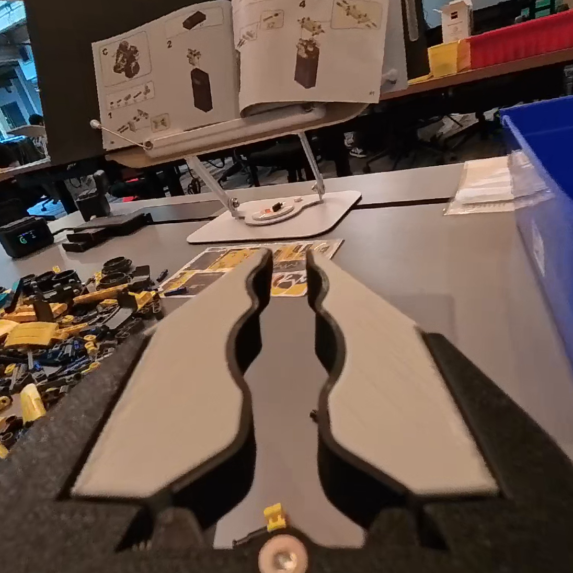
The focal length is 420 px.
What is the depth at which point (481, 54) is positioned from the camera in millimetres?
1489

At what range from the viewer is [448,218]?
45.7 cm

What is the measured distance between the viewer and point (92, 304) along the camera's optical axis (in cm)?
46.9

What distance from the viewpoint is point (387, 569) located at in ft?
0.166

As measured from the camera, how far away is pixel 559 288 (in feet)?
0.724

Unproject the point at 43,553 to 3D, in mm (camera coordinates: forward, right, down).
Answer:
(56, -32, 36)

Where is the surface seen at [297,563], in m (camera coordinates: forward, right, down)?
(0.052, 0.002, 0.035)

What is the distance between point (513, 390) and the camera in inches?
8.74

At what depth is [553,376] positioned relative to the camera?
22.3cm

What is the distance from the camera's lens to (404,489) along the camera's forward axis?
6.3cm

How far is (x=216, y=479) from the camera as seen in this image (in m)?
0.067

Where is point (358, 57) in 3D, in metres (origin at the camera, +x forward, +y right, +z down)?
(0.396, 0.068, -0.212)
